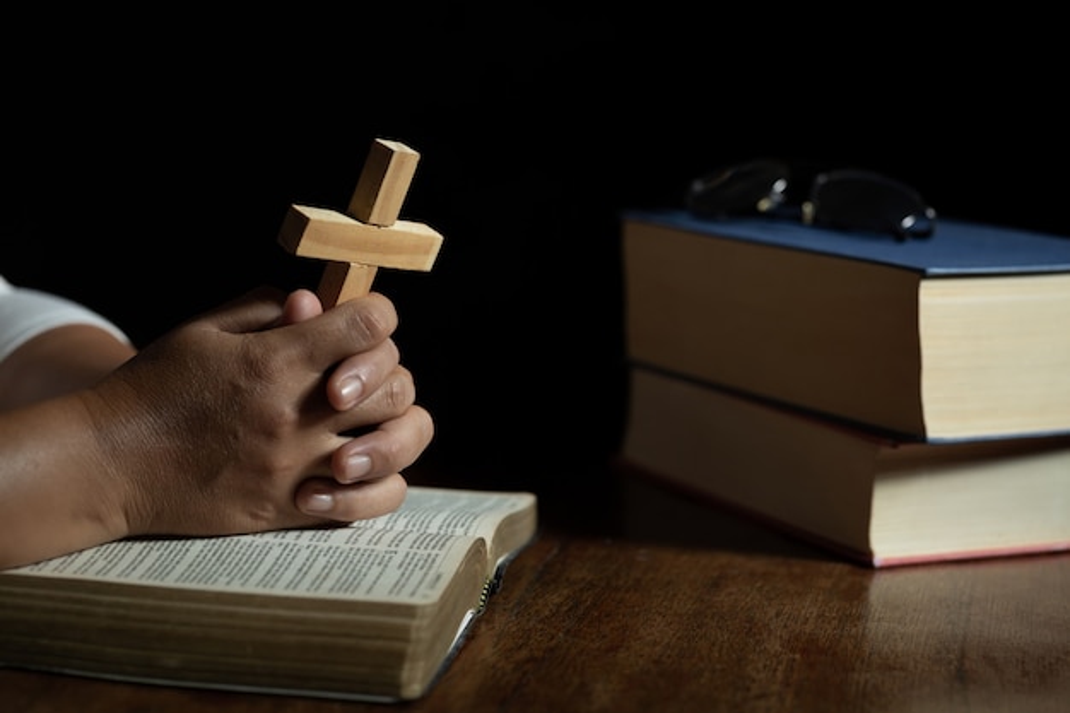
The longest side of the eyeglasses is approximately 5.4 inches.
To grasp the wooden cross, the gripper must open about 2.9 inches.
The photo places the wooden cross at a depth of 37.7 inches.
